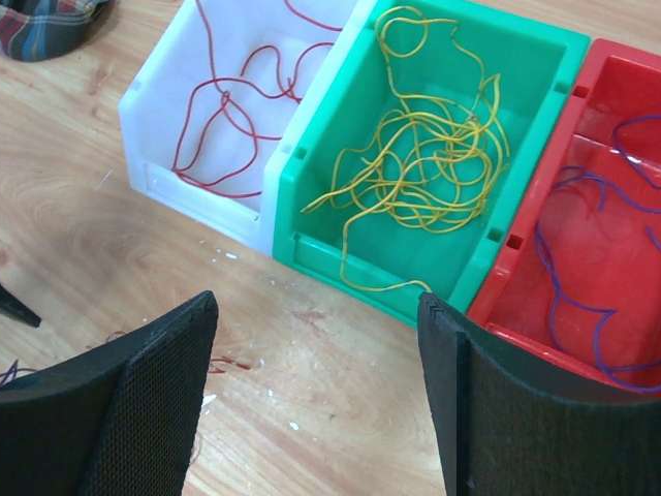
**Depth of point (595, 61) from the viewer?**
~22.9 cm

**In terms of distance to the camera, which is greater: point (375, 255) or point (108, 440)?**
point (375, 255)

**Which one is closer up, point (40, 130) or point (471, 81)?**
point (471, 81)

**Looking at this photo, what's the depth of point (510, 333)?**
~23.8 cm

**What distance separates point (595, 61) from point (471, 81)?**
~7.8 cm

